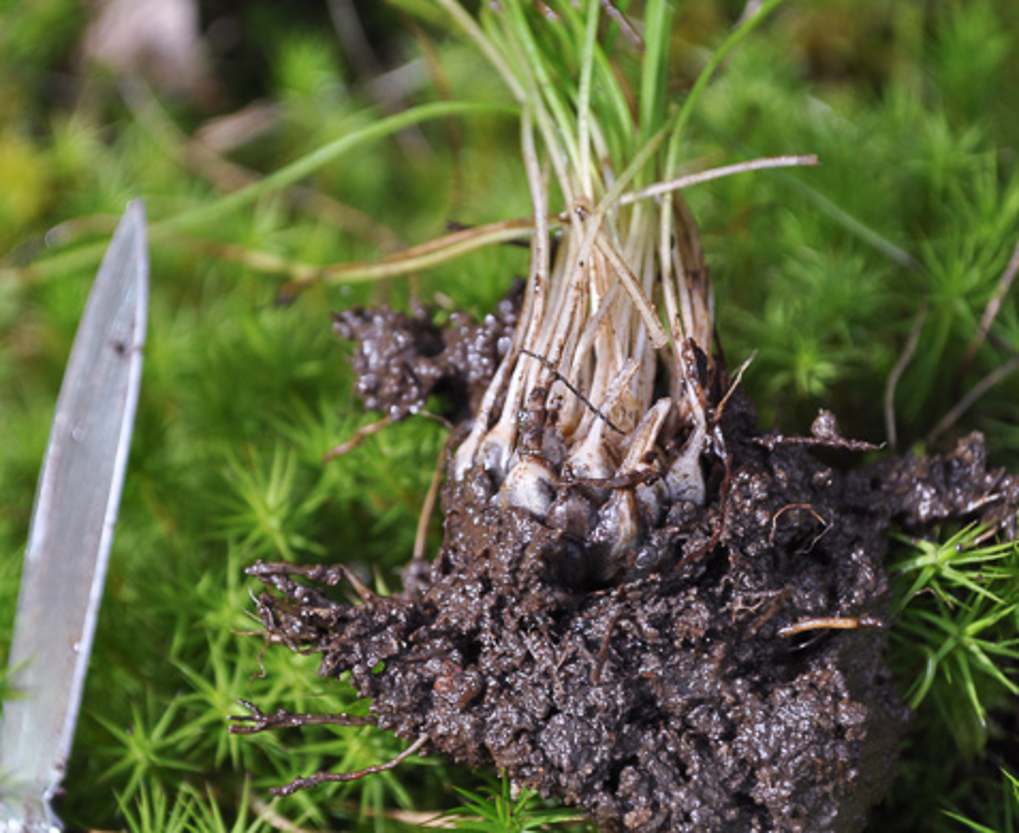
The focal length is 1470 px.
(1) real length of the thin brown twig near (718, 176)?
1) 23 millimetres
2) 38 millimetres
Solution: 1)
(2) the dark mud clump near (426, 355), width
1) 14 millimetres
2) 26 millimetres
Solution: 1)
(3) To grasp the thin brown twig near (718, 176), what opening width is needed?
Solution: 1 millimetre.
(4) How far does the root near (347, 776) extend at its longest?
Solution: 18 millimetres.
